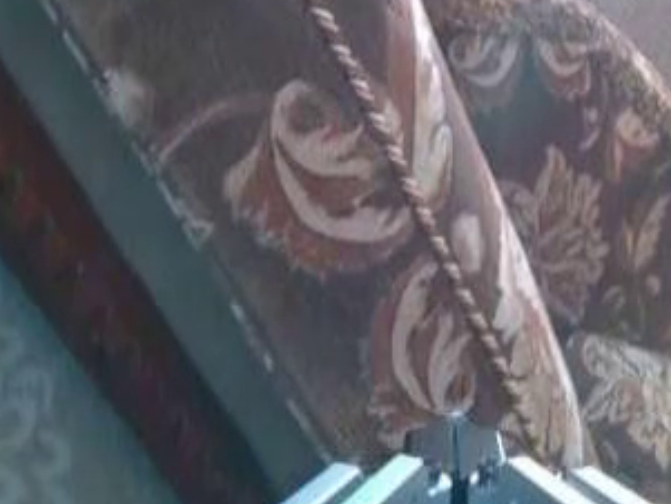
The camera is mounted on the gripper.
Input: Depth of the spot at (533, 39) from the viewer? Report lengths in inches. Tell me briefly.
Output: Its depth is about 45.9 in.
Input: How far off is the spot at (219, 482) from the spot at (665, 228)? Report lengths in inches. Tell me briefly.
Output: Around 39.8 in.
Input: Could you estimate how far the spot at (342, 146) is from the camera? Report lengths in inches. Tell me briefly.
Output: 21.1 in, roughly.
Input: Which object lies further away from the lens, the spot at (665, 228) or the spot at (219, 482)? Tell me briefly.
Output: Farther: the spot at (665, 228)
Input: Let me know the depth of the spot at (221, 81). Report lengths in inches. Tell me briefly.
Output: Somewhere near 19.8 in.
